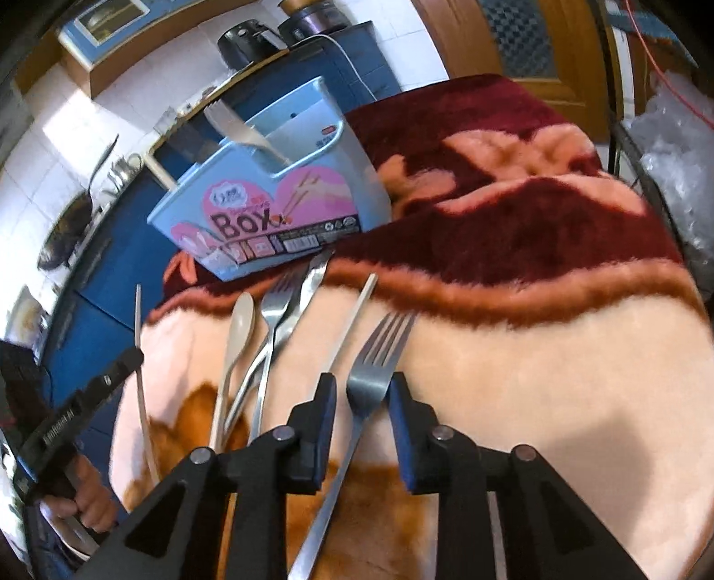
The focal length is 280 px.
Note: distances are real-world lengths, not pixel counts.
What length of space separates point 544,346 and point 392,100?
0.40m

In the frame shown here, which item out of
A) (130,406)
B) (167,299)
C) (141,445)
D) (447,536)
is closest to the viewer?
(447,536)

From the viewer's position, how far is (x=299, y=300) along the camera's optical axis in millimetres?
177

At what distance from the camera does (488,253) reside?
0.438ft

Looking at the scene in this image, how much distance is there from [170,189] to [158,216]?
0.06m

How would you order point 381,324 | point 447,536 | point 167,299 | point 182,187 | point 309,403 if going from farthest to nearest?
point 167,299
point 182,187
point 381,324
point 309,403
point 447,536

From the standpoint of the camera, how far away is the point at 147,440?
15.0 cm

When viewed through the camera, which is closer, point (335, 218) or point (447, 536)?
point (447, 536)

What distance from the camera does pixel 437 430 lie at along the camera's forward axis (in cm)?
7.6

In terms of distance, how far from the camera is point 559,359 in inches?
3.51

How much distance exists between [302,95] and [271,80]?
86.0 centimetres

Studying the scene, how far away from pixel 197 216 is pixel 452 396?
0.21 m

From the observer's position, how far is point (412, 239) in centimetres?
16.3

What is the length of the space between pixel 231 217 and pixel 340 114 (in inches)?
4.20

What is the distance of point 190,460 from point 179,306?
0.29 m

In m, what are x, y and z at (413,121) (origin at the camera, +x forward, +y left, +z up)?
(0.269, -0.063, 0.191)

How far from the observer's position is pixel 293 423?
8.5 cm

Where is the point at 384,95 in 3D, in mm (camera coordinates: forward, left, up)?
(1143, -134, 975)

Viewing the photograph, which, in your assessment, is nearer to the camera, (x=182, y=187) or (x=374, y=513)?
(x=374, y=513)

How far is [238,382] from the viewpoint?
0.558 ft

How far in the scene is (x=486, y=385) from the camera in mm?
100

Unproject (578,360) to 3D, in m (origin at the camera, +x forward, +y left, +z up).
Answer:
(0.084, -0.091, -0.027)

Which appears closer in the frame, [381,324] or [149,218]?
[381,324]
